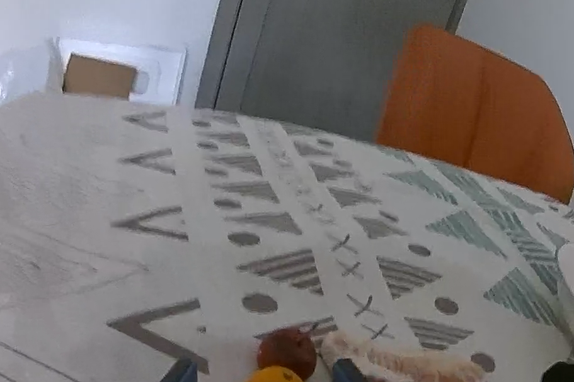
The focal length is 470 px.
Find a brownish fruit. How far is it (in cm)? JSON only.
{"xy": [290, 348], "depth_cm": 19.4}
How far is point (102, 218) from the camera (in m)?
0.26
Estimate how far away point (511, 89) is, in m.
0.79
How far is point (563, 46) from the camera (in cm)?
107.4
